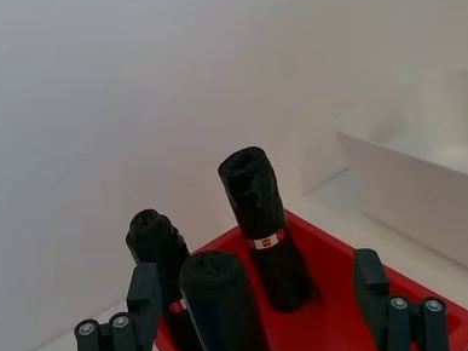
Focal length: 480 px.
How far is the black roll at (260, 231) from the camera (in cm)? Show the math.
Physical size ≈ 3.9 cm
Endpoints: (244, 238), (286, 222)
Apparent size = sqrt((286 - 244)^2 + (238 - 222)^2) = 45 px
Depth = focal length * physical size / apparent size = 480 * 3.9 / 45 = 41.6 cm
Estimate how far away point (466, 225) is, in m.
0.409
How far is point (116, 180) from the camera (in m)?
0.514
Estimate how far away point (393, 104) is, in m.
0.585
